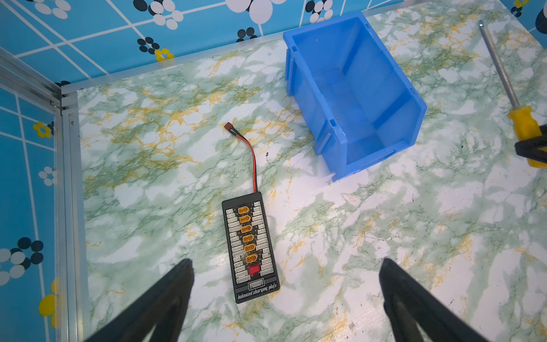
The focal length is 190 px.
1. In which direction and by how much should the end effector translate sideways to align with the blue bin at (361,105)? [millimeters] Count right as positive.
174
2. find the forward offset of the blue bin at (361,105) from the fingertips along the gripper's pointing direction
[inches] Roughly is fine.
14
